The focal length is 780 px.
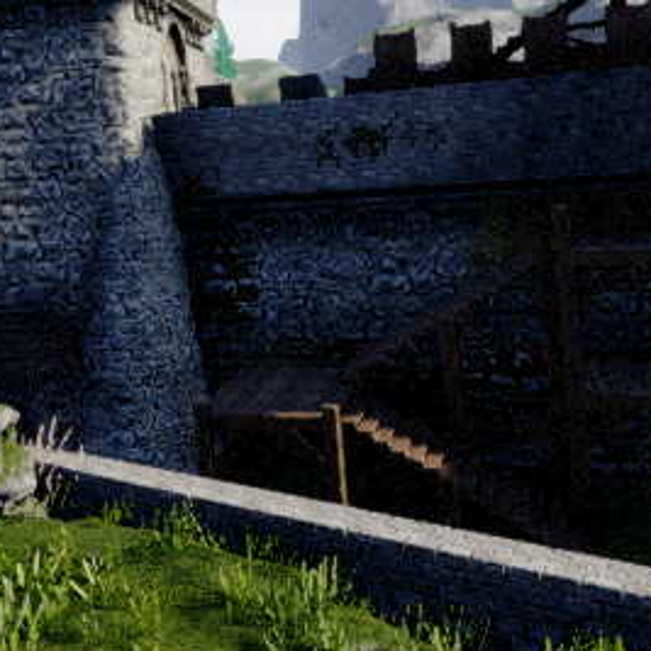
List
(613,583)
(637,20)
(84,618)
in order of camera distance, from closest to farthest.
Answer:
(84,618) → (613,583) → (637,20)

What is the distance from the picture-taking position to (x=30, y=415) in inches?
888

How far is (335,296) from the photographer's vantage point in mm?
22369

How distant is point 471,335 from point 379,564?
500 inches

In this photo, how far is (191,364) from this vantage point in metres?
22.0

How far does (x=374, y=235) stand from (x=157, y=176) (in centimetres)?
623

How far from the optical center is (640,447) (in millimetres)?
21545

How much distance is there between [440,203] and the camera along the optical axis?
2086 centimetres

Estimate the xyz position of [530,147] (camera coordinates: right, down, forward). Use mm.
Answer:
(5165, -4662, 19627)

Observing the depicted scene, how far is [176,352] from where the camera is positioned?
21.4 m

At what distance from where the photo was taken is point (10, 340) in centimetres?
2140

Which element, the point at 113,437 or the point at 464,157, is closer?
the point at 464,157

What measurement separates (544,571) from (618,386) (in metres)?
10.5

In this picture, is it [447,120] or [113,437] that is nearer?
[447,120]

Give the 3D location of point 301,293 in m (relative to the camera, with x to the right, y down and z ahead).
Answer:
(-0.75, -1.12, 22.60)

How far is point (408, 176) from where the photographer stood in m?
20.5

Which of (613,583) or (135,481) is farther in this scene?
(135,481)

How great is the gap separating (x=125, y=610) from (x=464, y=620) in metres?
3.61

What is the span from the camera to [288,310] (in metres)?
22.8

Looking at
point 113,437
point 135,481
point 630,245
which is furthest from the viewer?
point 113,437

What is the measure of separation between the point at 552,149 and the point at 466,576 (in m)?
13.2

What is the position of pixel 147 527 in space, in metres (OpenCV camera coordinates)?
(-2.51, 2.62, 11.52)

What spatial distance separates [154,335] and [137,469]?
9.53 meters
